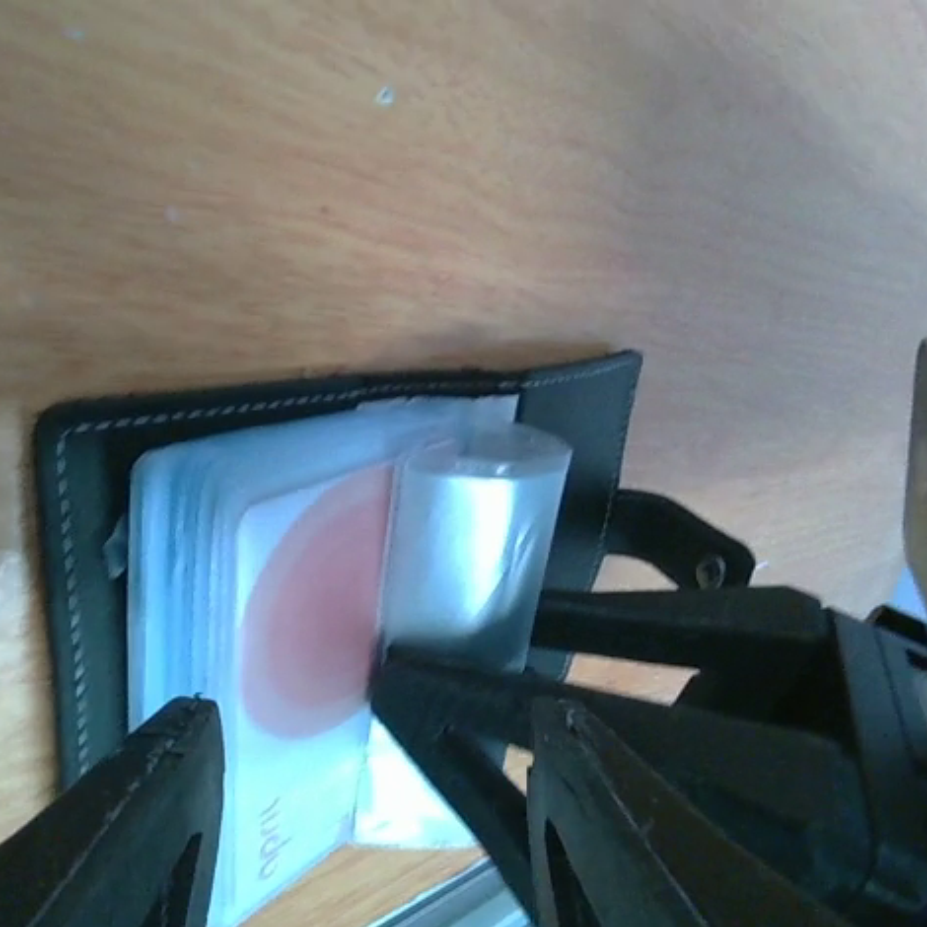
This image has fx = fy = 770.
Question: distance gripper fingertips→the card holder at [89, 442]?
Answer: 0.06 m

